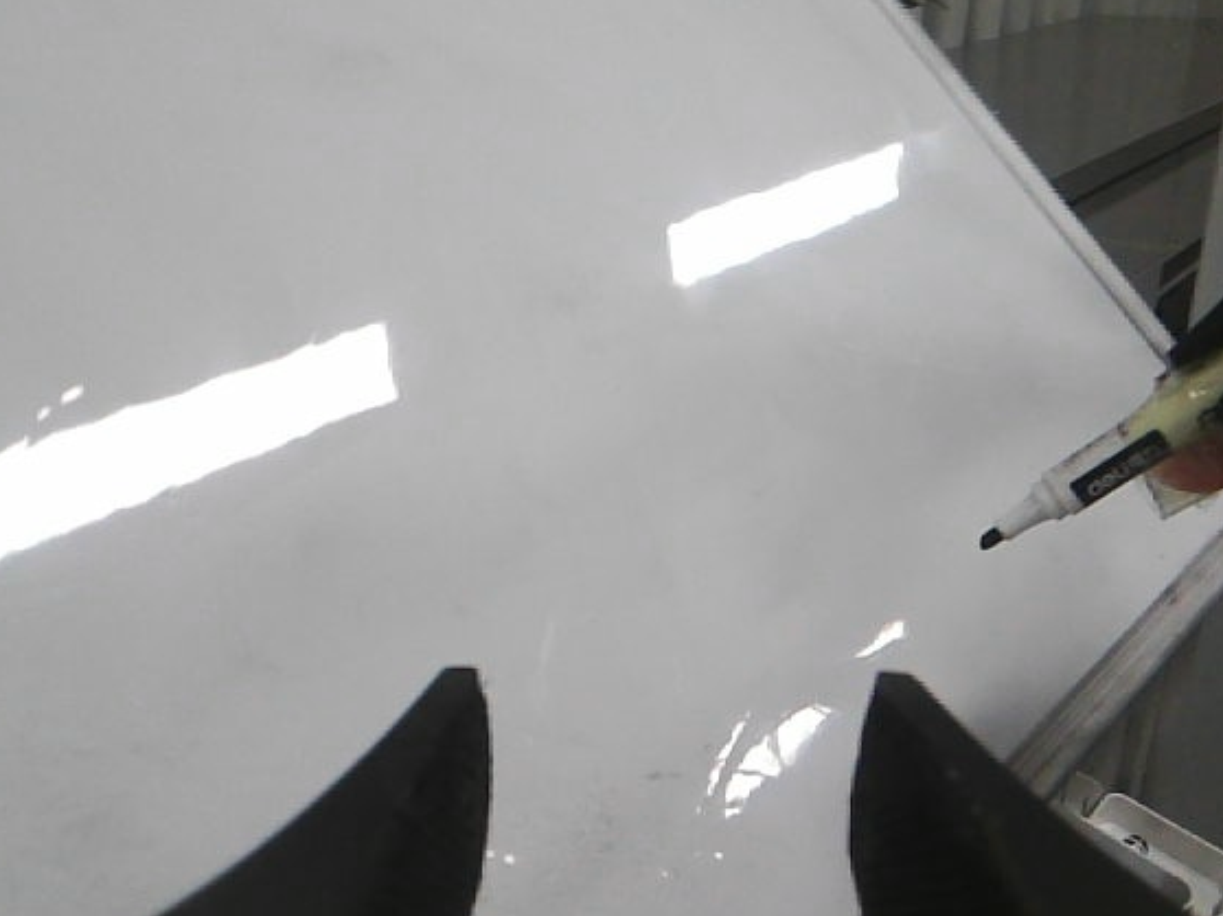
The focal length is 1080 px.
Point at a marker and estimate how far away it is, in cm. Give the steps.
Pixel: (1182, 406)
Endpoints: (1159, 381), (1200, 433)
Apparent size = sqrt((1200 - 1159)^2 + (433 - 381)^2) = 66 px
Actual size ≈ 1.8 cm
Depth = focal length * actual size / apparent size = 1080 * 1.8 / 66 = 29.5 cm
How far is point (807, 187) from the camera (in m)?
0.50
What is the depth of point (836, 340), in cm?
45.7
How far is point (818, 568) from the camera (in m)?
0.39
